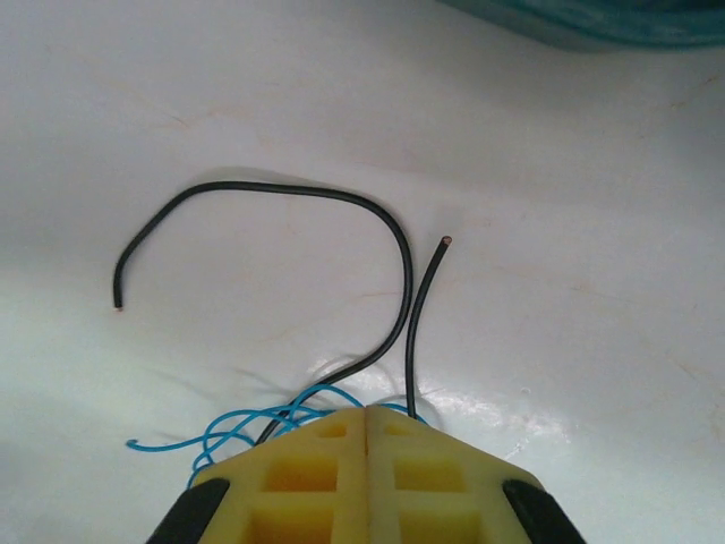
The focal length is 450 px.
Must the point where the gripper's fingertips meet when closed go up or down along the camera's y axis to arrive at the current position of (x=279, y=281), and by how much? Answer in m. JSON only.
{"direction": "up", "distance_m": 0.030}

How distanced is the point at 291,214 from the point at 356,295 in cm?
3.8

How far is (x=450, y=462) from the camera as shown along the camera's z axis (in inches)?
2.79

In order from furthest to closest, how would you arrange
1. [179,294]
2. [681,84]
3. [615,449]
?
[179,294]
[615,449]
[681,84]

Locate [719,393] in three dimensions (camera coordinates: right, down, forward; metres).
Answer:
(0.122, 0.041, 0.149)

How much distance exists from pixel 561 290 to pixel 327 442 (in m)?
0.109

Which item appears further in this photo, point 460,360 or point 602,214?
point 460,360

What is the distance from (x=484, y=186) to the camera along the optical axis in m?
0.148

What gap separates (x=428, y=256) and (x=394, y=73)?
62 millimetres

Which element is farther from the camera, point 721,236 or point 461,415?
point 461,415

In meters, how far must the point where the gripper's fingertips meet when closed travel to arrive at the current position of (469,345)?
0.080

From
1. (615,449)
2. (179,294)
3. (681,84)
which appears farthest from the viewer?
(179,294)

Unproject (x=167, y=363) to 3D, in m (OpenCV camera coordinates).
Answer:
(-0.085, 0.040, 0.195)

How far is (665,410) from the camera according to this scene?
0.155 m

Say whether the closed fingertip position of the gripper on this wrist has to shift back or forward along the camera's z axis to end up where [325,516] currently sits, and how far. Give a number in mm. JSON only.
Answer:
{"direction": "back", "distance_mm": 37}

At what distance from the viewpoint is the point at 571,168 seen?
0.141 meters

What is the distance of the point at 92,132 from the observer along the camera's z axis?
0.174 metres

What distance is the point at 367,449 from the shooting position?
0.072 meters

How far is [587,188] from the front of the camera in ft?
0.465

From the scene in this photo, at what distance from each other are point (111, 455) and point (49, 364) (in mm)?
53

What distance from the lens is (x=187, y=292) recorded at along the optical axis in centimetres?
18.3

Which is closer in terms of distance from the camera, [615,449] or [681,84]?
[681,84]

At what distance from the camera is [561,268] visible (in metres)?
0.150

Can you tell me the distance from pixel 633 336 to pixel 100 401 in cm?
22.7

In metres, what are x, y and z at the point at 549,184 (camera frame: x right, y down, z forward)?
(0.062, -0.028, 0.144)

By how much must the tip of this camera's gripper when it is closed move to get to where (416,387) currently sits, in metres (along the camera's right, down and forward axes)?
(0.020, 0.011, 0.079)

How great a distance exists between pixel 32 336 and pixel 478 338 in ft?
0.665
